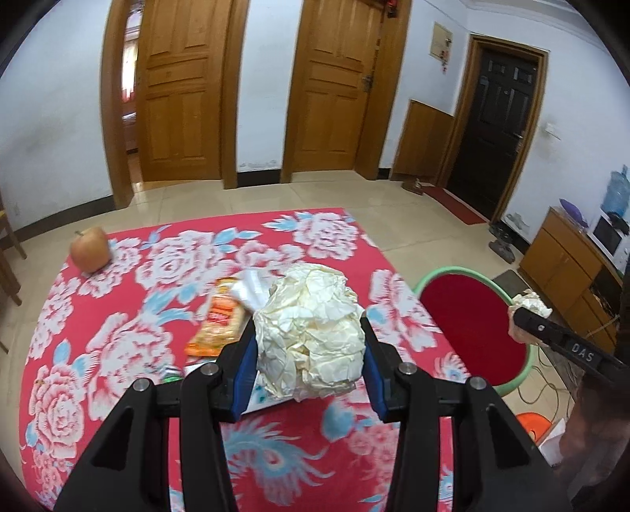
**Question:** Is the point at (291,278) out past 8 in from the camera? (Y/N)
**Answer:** N

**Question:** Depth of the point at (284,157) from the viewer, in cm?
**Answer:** 175.3 cm from the camera.

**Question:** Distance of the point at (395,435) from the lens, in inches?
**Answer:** About 6.5 in from the camera.

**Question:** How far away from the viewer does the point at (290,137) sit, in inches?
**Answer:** About 65.5 in from the camera.

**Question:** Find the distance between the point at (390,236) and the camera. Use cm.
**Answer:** Depth: 147.7 cm.

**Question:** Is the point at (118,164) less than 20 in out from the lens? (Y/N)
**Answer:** N

